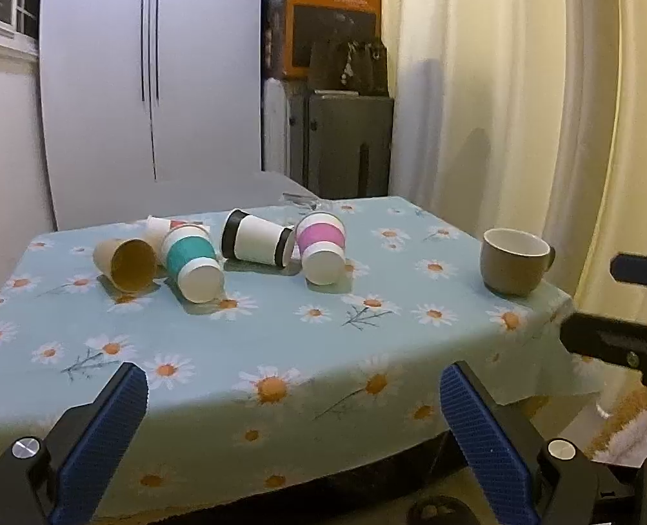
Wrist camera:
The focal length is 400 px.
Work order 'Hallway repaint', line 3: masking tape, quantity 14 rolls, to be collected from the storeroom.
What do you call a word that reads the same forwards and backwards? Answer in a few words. A palindrome
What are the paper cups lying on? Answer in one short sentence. They are on a table covered with a light blue, daisy-patterned tablecloth.
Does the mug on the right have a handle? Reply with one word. Yes
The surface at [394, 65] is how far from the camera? approximately 4.7 feet
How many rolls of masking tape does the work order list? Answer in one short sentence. The work order lists 14 rolls of masking tape.
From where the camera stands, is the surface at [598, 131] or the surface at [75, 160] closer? the surface at [598, 131]
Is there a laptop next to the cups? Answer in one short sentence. No, there is no laptop next to the cups.
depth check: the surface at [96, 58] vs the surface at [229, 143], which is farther the surface at [229, 143]
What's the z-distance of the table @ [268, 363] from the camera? approximately 1.2 feet
